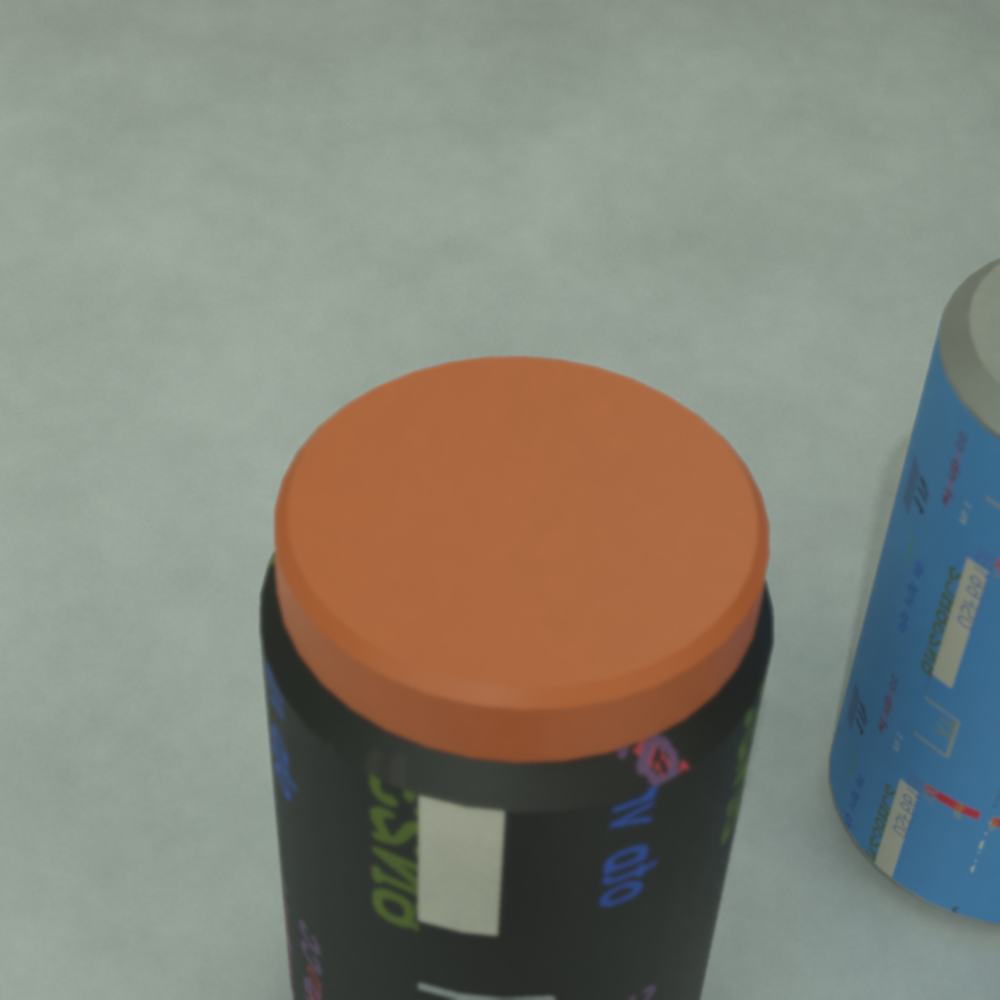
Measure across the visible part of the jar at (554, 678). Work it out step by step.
Actual span ≈ 7.2 cm
Edges: (264, 678), (766, 678)
Span in the image = 766 - 264 = 502 px
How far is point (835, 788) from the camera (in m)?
0.37
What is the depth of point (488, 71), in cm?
57.8
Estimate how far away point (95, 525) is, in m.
0.43
